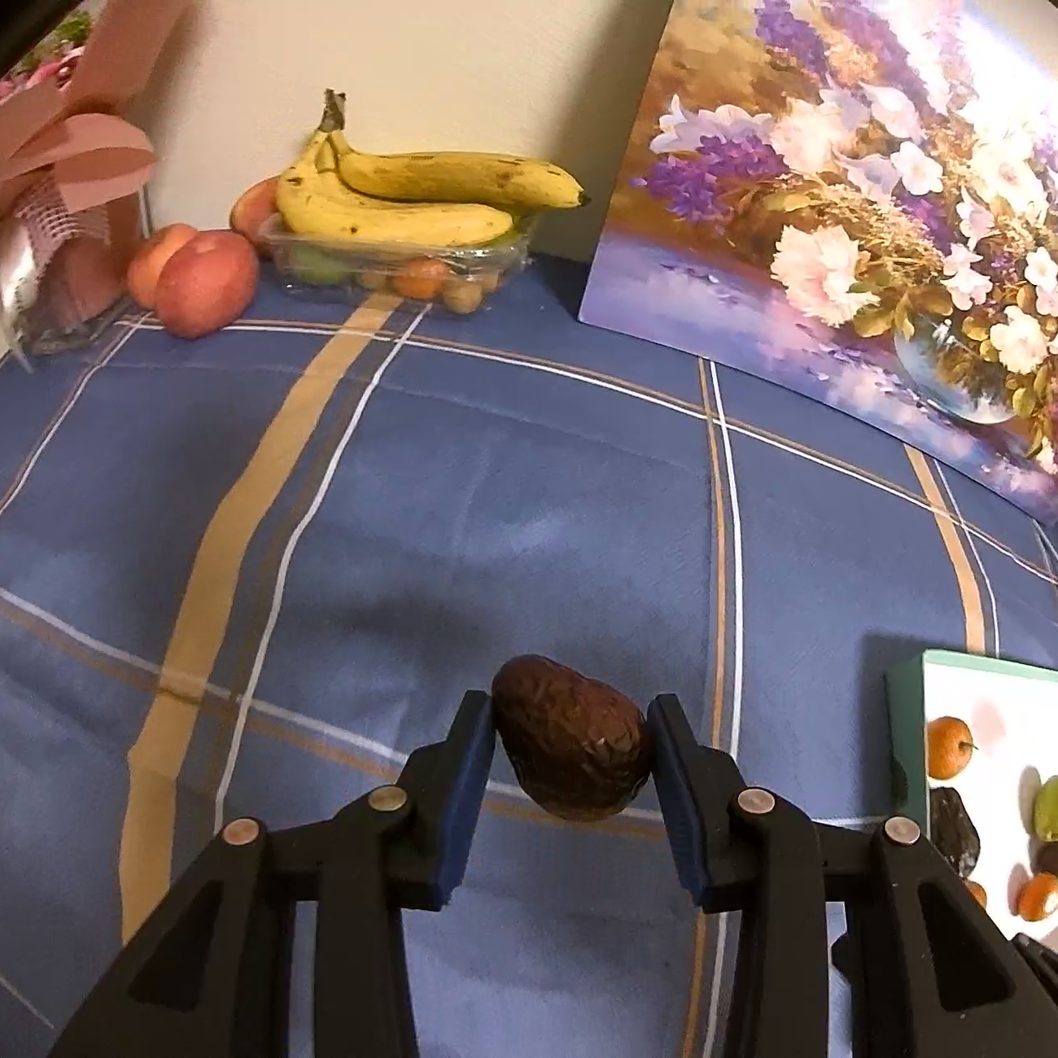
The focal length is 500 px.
Input: Considering the location of the blue checked cloth at (410, 522), what displacement along the camera's left/right, up/down and forward/back would the peach at (203, 281) need to reach it?
a) right 0.16 m, down 0.16 m and back 0.00 m
b) left 0.16 m, down 0.16 m and back 0.00 m
c) left 0.16 m, up 0.16 m and back 0.00 m
d) right 0.16 m, up 0.16 m and back 0.00 m
Output: a) right 0.16 m, down 0.16 m and back 0.00 m
Input: Is the dark brown avocado less than 0.021 m wide from edge to edge?
a) Yes
b) No
Output: b) No
Input: Horizontal position check: is the flower painting right or left of the blue checked cloth at (410, 522) in the image?
a) right
b) left
Output: a) right
Input: Which is it in the photo: is the peach to the left or to the right of the dark brown avocado?
a) right
b) left
Output: b) left
Input: To head to the flower painting, should the blue checked cloth at (410, 522) move down or up in the image?
a) down
b) up
Output: b) up
